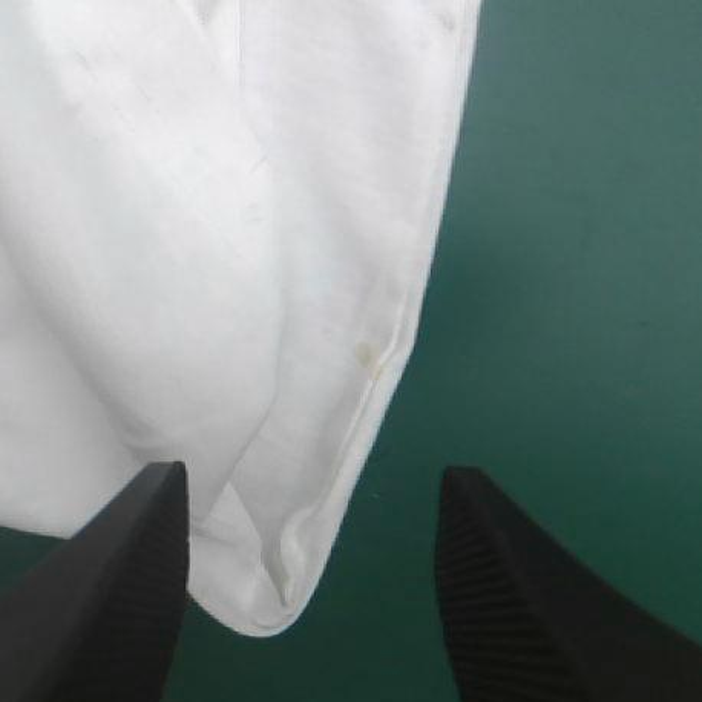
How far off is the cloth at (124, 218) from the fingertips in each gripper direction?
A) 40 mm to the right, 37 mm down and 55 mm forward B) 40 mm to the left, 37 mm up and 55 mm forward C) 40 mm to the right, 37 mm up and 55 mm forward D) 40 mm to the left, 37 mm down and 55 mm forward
B
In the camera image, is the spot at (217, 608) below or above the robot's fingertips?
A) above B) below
B
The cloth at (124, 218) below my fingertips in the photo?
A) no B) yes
A
